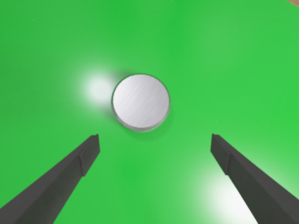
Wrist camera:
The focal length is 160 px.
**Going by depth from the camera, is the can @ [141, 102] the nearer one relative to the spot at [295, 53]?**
Yes

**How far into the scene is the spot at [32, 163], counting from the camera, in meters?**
The camera is 0.235 m from the spot at [32, 163].

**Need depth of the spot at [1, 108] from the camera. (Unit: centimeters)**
24.8 cm, roughly.

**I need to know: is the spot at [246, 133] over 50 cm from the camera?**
No

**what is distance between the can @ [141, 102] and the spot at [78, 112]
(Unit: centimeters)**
Best guess: 10.0 cm.

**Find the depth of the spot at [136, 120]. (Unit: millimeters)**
Estimated at 223 mm.

